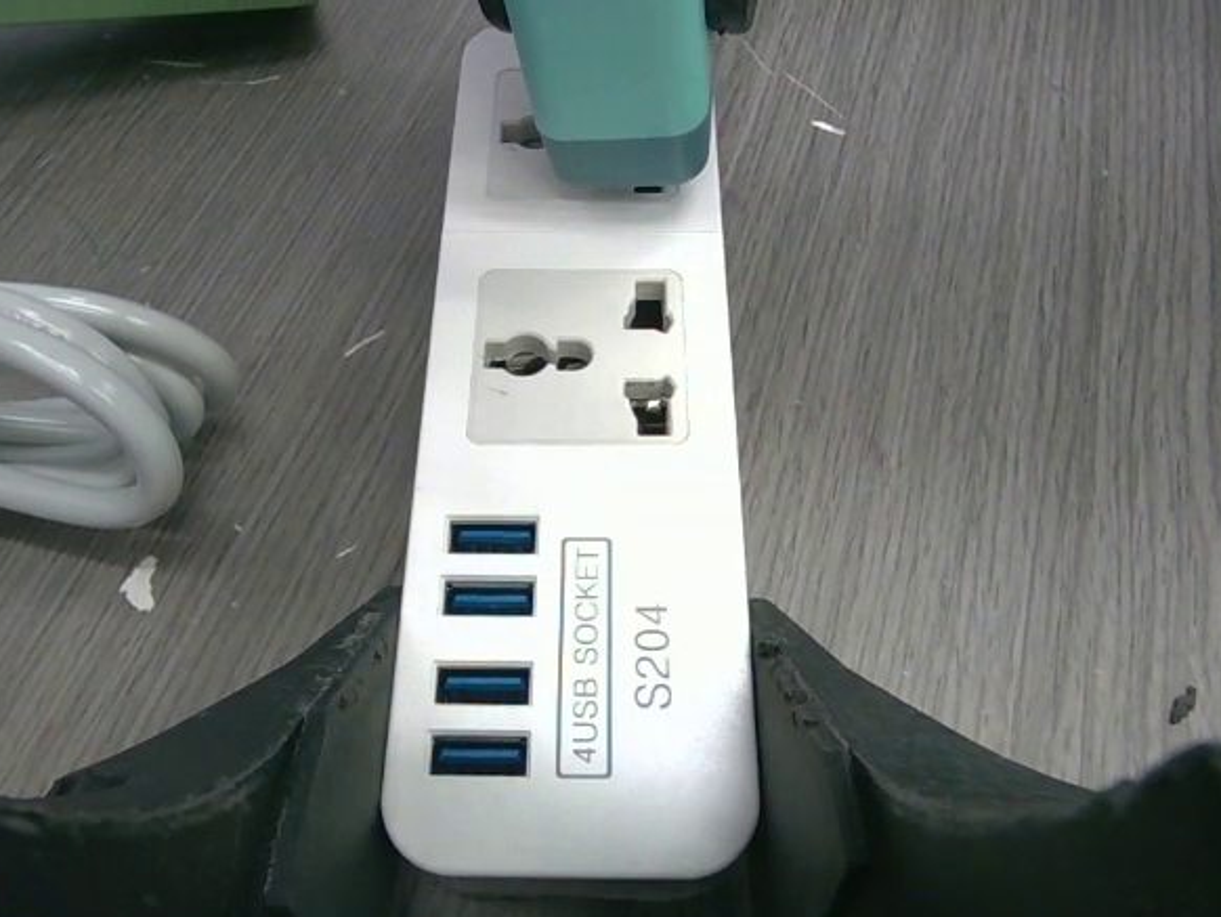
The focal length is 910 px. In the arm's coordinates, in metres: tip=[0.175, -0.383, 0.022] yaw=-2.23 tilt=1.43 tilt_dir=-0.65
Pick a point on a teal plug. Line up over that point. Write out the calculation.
Teal plug: at (615, 53)
Going straight down, the gripper lands at: (572, 618)
Error right in the picture ≈ 0.008 m
Error up in the picture ≈ 0.061 m
Picture right, in the arm's axes = (cos(yaw), sin(yaw)) = (cos(-2.23), sin(-2.23)) = (-0.612, -0.790)
Picture up, in the arm's axes = (-sin(yaw), cos(yaw)) = (0.790, -0.612)
Move = error right × picture right + error up × picture up = 0.008 × (-0.612, -0.790) + 0.061 × (0.790, -0.612) = (0.043, -0.044) m
New position = tip + move = (0.175, -0.383) + (0.043, -0.044) = (0.218, -0.427) m
Length of the move = √(0.043² + (-0.044)²) = 0.062 m
Already lined up (within 0.02 m)? 0.062 ≥ 0.02, so no
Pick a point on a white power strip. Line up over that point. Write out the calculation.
White power strip: at (571, 766)
Going straight down, the gripper lands at: (572, 618)
Error right in the picture ≈ 0.001 m
Error up in the picture ≈ -0.029 m
Picture right, in the arm's axes = (cos(yaw), sin(yaw)) = (cos(-2.23), sin(-2.23)) = (-0.612, -0.790)
Picture up, in the arm's axes = (-sin(yaw), cos(yaw)) = (0.790, -0.612)
Move = error right × picture right + error up × picture up = 0.001 × (-0.612, -0.790) + (-0.029) × (0.790, -0.612) = (-0.024, 0.017) m
New position = tip + move = (0.175, -0.383) + (-0.024, 0.017) = (0.151, -0.366) m
Length of the move = √((-0.024)² + 0.017²) = 0.029 m
Already lined up (within 0.02 m)? 0.029 ≥ 0.02, so no
